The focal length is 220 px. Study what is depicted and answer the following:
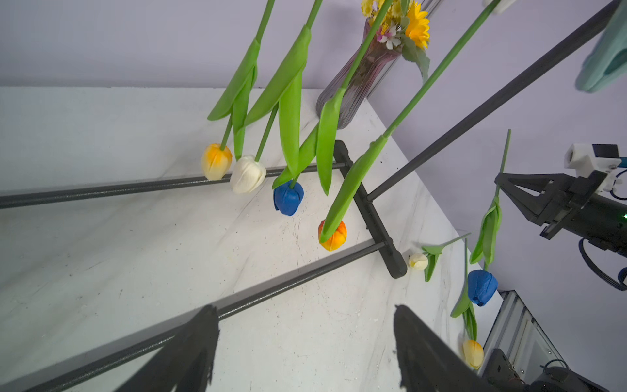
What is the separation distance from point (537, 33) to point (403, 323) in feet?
2.272

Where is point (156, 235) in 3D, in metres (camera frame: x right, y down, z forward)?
(-0.207, 0.053, 0.299)

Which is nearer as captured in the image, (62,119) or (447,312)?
(62,119)

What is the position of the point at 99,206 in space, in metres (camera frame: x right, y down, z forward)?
(-0.272, 0.016, 0.286)

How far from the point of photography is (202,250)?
316 millimetres

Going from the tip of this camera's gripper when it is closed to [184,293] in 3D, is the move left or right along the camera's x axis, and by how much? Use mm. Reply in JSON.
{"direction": "left", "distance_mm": 160}

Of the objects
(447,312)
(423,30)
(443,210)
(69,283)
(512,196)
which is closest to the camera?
(69,283)

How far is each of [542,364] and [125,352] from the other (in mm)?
843

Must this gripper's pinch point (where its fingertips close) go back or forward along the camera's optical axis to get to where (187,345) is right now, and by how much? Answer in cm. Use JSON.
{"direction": "back", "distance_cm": 2.5}

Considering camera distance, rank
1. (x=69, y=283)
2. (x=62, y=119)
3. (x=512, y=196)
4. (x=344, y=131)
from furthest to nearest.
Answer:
(x=344, y=131) → (x=512, y=196) → (x=62, y=119) → (x=69, y=283)

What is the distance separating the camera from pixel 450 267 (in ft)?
1.775

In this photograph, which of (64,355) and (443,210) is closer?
(64,355)

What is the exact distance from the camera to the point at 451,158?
0.649 m

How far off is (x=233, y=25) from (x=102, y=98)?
0.251 metres

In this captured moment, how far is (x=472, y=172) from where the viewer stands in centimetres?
61.9

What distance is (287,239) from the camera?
1.256 ft

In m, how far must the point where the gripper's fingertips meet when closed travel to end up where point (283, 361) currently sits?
0.263

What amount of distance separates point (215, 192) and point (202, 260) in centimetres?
10.4

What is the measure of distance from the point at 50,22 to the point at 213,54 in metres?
0.215

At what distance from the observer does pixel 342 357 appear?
13.16 inches

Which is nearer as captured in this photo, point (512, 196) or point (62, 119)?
point (62, 119)

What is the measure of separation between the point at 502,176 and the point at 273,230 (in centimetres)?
40.3

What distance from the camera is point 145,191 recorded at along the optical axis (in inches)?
12.50

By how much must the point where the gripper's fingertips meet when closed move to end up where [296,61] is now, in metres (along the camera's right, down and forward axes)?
(-0.010, -0.151, 0.085)

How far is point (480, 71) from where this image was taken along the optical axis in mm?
551

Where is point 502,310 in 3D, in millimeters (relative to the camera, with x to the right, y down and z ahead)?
(496, 281, 563)

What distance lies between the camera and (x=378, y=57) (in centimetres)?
44.3
